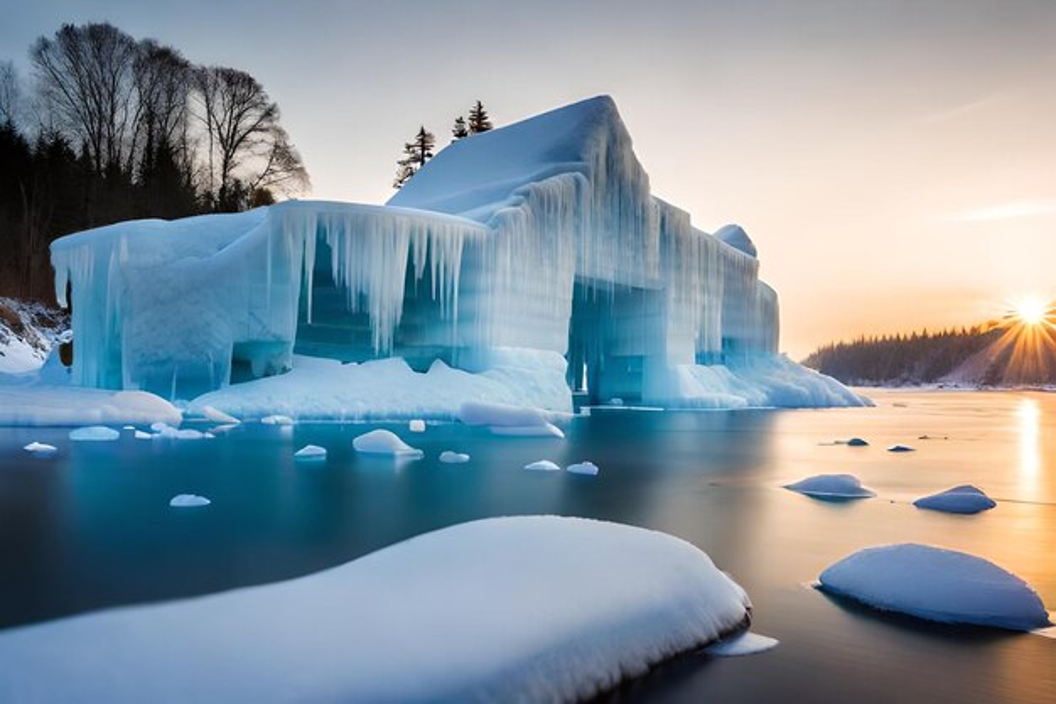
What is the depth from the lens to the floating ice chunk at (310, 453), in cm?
850.0
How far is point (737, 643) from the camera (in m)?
2.578
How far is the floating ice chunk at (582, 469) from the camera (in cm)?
753.1
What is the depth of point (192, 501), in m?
5.312
